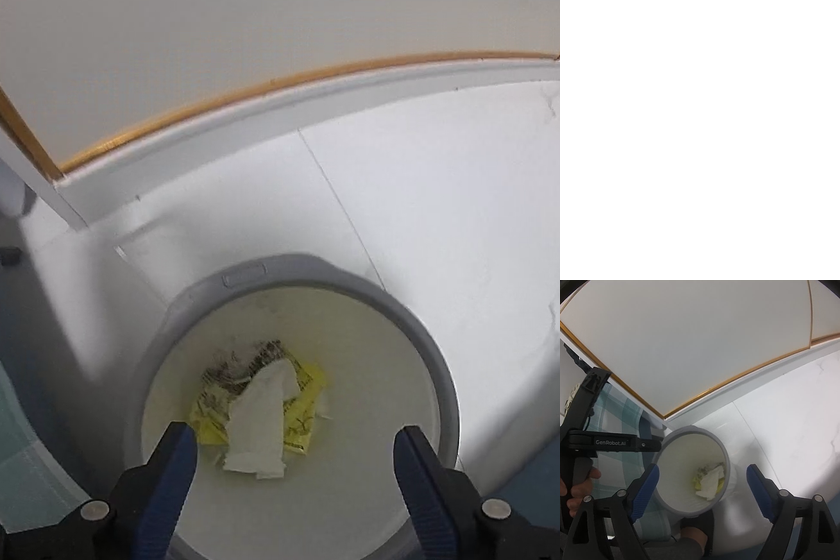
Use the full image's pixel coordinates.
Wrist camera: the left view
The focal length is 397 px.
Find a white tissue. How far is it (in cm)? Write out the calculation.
Pixel: (262, 425)
Opposite edges: (229, 409), (285, 421)
Apparent size = √((285 - 229)² + (421 - 409)²) = 57 px
Real size ≈ 5.9 cm
Depth = focal length · real size / apparent size = 397 · 5.9 / 57 = 41.1 cm
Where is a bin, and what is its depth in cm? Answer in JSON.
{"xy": [444, 406], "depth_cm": 23.9}
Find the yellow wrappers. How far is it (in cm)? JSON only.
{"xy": [310, 412], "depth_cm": 41.7}
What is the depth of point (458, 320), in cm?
50.2
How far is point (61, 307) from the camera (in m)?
0.403
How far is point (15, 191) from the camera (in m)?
0.312
